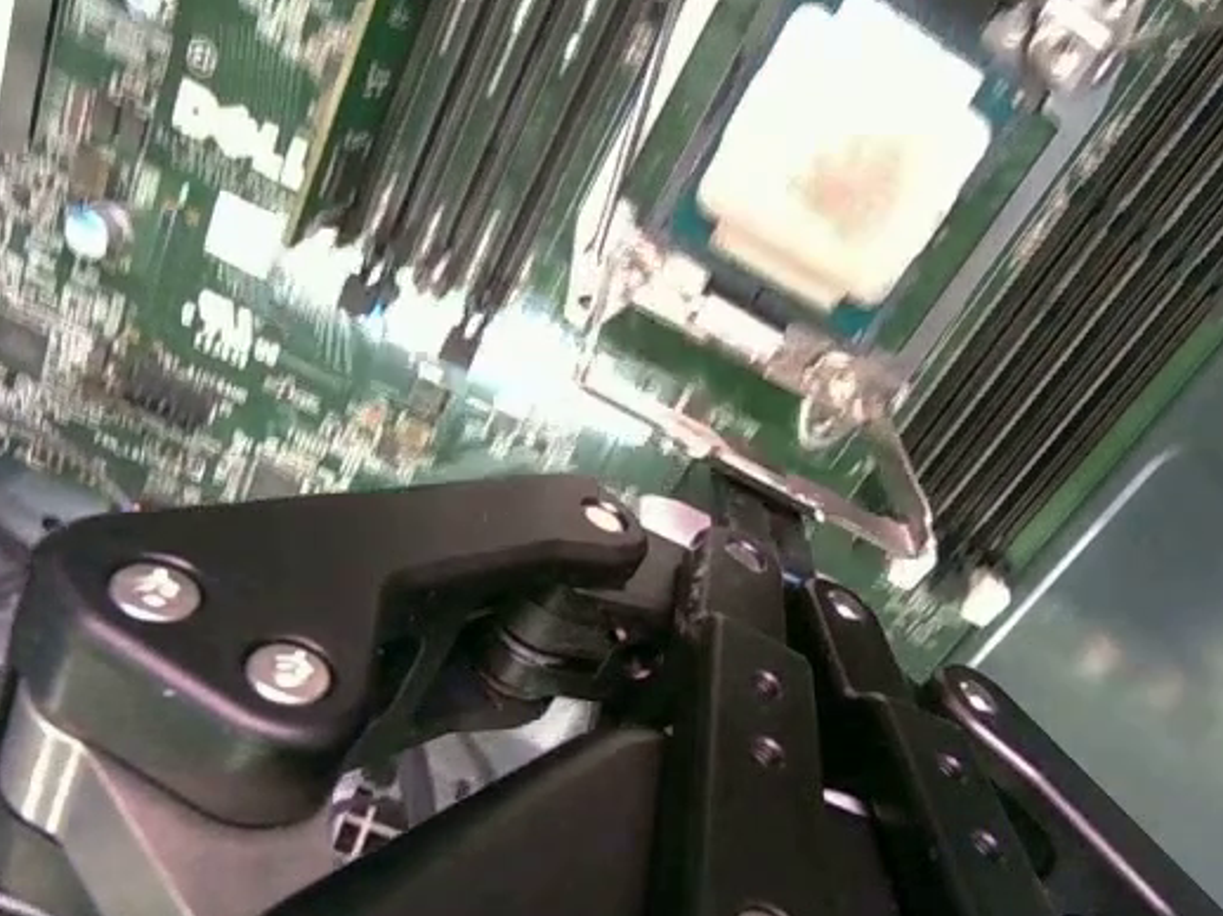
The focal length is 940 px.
1. Can you estimate how wide the square processor socket at (853, 142) actually is?
1.7 inches
